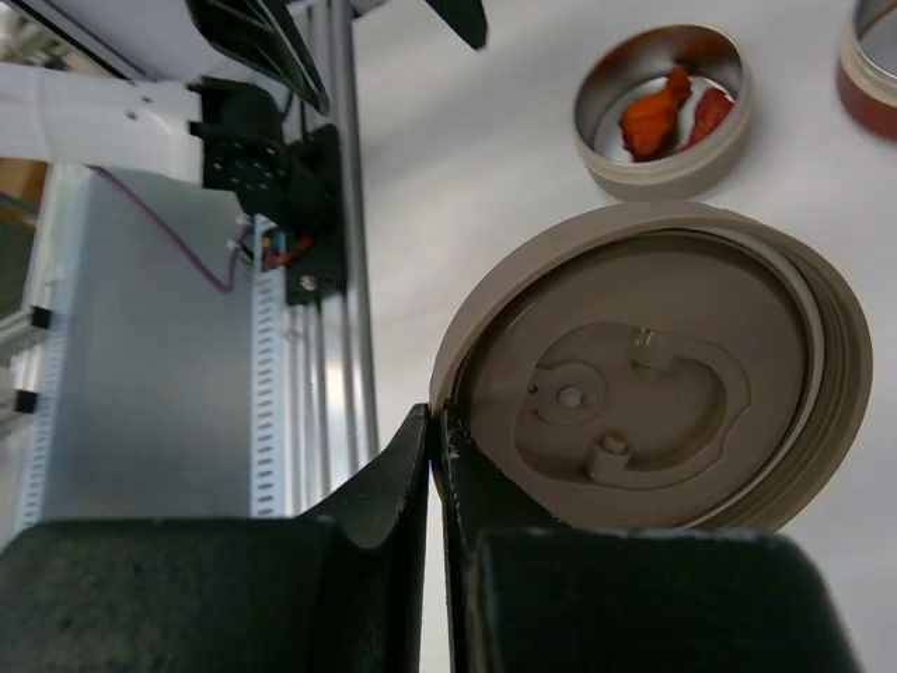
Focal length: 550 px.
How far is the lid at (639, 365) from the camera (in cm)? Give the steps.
Real size ≈ 11.2 cm
Edge pixels: (436, 367), (870, 363)
Size in the image = √((870 - 436)² + (367 - 363)²) = 434 px
Depth = focal length × real size / size in the image = 550 × 11.2 / 434 = 14.2 cm
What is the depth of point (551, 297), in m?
0.14
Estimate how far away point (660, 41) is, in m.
0.38
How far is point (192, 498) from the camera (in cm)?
52.7
